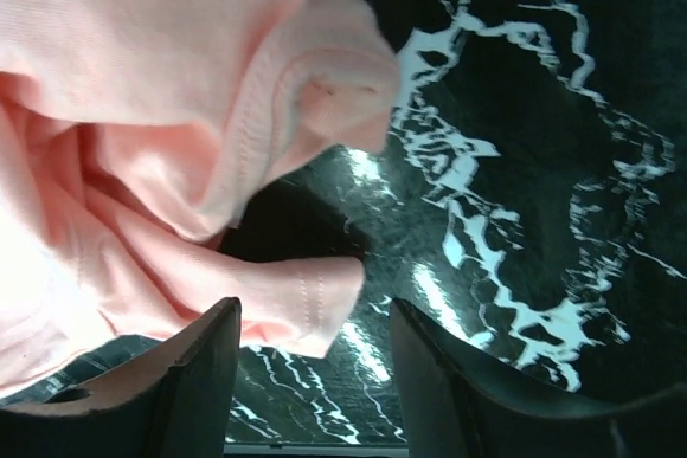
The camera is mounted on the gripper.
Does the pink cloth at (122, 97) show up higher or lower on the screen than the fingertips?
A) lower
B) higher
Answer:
B
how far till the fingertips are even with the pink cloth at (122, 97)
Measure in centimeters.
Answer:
2.2 cm
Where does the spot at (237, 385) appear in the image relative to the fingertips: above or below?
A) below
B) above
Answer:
A
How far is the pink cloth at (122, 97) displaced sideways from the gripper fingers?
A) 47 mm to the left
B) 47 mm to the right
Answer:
A
